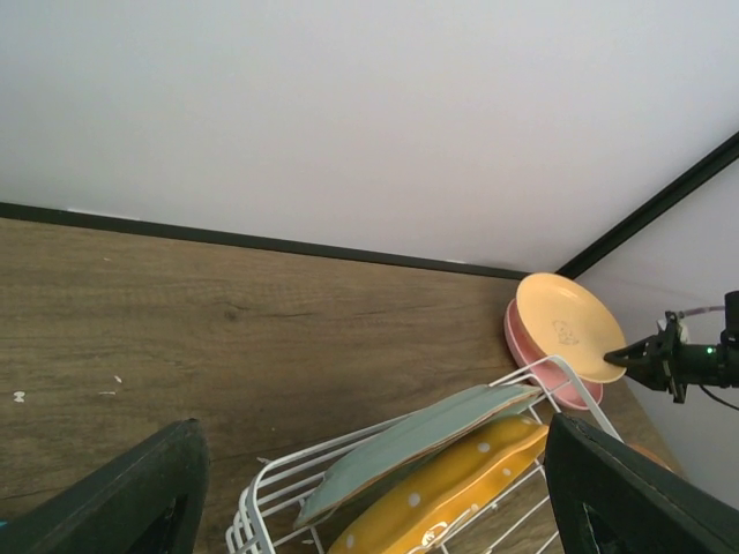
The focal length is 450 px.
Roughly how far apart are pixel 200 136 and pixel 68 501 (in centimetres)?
41.7

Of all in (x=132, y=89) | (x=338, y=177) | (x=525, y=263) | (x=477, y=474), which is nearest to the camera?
(x=477, y=474)

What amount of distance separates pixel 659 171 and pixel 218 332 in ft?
2.55

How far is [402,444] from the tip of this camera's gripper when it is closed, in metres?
0.17

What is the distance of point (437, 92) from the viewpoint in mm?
480

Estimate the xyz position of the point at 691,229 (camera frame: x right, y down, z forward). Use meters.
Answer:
(0.582, -0.095, 0.821)

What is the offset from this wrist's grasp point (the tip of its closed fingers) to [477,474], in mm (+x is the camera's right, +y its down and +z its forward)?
(56, 71, 150)

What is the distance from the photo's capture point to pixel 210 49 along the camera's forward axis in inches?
14.26

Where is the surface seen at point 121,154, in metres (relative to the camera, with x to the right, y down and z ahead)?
(-0.231, -0.116, 0.410)

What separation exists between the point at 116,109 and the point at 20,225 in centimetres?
13.0

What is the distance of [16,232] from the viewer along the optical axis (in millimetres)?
378

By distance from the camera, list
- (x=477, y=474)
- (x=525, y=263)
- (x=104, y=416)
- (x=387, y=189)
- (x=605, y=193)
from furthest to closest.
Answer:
(x=525, y=263) → (x=605, y=193) → (x=387, y=189) → (x=104, y=416) → (x=477, y=474)

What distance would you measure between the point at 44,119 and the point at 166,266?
154mm

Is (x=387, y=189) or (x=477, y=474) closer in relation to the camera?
(x=477, y=474)

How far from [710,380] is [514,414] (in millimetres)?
469

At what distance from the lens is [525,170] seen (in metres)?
0.65

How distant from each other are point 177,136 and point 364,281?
0.28m

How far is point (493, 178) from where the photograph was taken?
2.085 feet

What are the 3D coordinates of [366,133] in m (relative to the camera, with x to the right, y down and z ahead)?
(-0.008, -0.161, 0.491)

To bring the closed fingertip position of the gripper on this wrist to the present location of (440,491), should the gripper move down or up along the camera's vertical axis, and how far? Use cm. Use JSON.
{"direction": "down", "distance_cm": 7.8}

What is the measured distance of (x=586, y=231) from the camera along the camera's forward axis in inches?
34.69

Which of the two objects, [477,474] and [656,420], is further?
[656,420]

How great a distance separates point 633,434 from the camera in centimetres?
73.3

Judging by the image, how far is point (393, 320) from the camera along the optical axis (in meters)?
0.58

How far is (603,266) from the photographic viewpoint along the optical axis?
938 mm

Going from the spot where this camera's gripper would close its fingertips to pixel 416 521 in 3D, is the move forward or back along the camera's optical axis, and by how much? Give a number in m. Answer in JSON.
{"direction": "forward", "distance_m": 0.140}

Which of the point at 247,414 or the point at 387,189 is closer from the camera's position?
the point at 247,414
